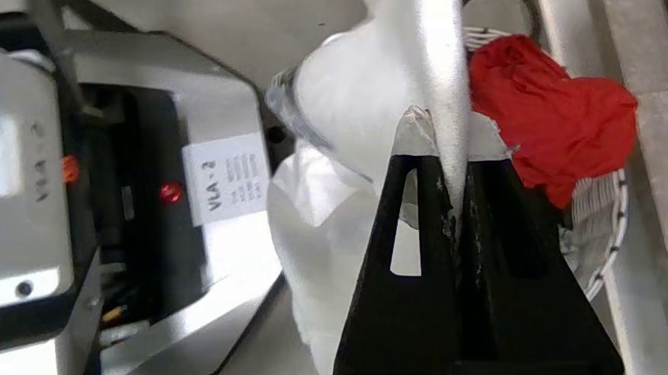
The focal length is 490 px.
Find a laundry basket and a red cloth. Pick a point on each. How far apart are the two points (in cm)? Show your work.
Laundry basket: pixel (589, 242), depth ≈ 61.1 cm
Red cloth: pixel (563, 116), depth ≈ 55.3 cm
Gap in the image plane ≈ 16.2 cm
Depth gap = 61.1 - 55.3 = 5.8 cm
Straight-line distance = √(gap in the image plane² + depth gap²) = √(16.2² + 5.8²) = 17.2 cm
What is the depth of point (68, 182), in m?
0.41
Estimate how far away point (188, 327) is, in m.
0.58
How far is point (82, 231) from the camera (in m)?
0.42
